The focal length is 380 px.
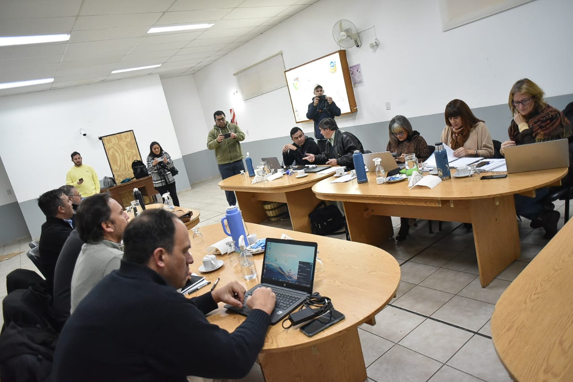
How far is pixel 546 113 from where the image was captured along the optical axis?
2900 millimetres

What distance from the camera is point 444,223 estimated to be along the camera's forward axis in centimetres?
390

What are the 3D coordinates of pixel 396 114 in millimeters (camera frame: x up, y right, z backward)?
(1236, 1782, -6090)

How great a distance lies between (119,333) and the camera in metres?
1.08

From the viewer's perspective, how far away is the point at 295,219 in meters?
4.48

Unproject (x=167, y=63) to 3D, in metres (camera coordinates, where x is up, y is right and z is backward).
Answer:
(3.02, -2.81, -8.92)

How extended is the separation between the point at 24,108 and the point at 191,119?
14.2ft

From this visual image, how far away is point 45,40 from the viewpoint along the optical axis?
5207 mm

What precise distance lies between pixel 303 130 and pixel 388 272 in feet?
21.6

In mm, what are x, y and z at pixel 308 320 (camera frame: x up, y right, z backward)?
(-477, 80, -1386)

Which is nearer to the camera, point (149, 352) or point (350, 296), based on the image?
point (149, 352)

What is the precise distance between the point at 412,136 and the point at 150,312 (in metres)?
3.30

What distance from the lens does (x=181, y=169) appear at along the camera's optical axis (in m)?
10.3

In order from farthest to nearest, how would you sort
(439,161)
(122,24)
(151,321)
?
1. (122,24)
2. (439,161)
3. (151,321)

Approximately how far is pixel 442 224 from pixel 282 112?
5.33 metres

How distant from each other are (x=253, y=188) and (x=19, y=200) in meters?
6.58

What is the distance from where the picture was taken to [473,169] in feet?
9.16

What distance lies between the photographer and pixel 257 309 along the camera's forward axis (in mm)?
1404

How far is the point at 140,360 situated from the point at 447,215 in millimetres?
2420

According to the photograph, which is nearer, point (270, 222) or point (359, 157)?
point (359, 157)

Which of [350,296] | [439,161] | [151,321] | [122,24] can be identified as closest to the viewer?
[151,321]

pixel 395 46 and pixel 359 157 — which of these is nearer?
pixel 359 157

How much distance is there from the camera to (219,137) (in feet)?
19.1
